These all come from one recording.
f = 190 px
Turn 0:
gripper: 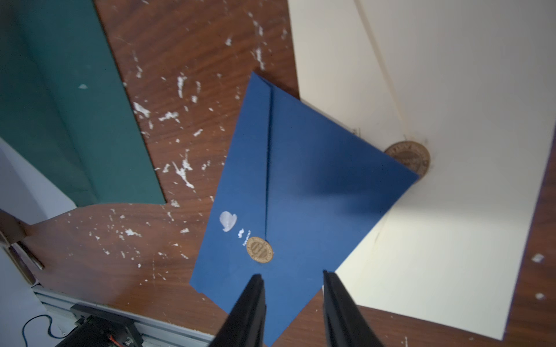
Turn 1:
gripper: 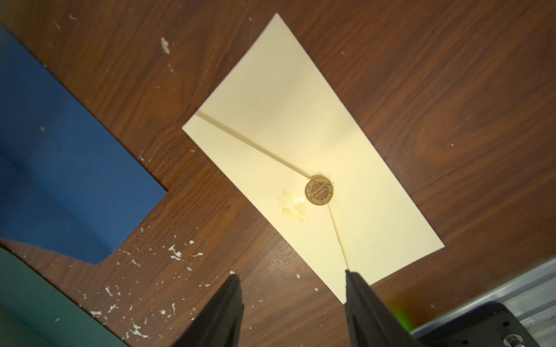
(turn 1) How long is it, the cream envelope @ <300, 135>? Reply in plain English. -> Approximately 8.8 in.
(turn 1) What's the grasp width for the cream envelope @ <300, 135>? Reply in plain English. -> About 4.4 in.
